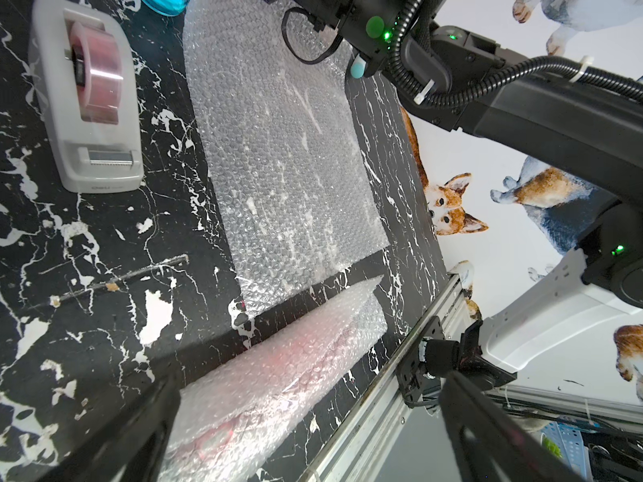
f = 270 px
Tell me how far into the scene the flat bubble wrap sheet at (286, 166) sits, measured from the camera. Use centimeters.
36.1 cm
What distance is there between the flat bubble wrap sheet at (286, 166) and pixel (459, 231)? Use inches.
22.2 in
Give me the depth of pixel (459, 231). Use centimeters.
73.7 cm
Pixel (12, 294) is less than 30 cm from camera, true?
yes
